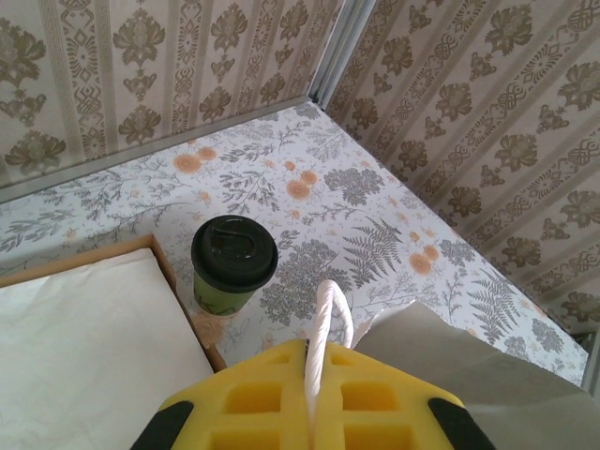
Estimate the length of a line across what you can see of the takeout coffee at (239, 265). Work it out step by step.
Physical size ≈ 8.4 cm
Endpoints: (192, 265), (277, 265)
Size in pixels = 277 − 192 = 85 px
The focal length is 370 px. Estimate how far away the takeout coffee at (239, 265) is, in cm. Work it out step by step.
Distance = focal length × physical size / size in pixels = 370 × 8.4 / 85 = 36.6 cm
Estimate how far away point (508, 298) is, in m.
0.63
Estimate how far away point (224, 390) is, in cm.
6.8
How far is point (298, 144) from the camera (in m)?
0.69
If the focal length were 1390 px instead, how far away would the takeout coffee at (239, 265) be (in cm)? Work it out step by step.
Distance = focal length × physical size / size in pixels = 1390 × 8.4 / 85 = 137.4 cm
